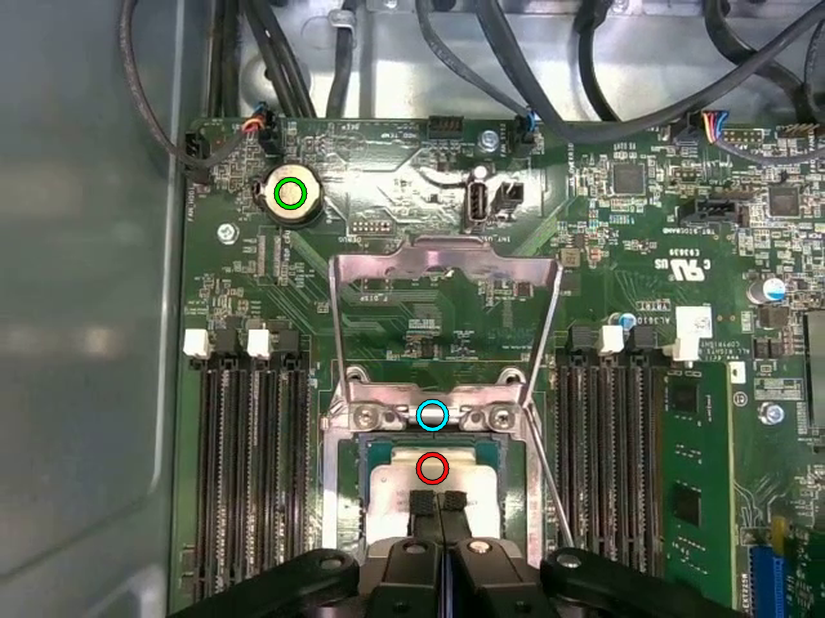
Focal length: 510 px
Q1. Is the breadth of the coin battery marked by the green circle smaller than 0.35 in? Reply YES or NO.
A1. NO

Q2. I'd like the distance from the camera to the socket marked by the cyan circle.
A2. Around 6.8 in

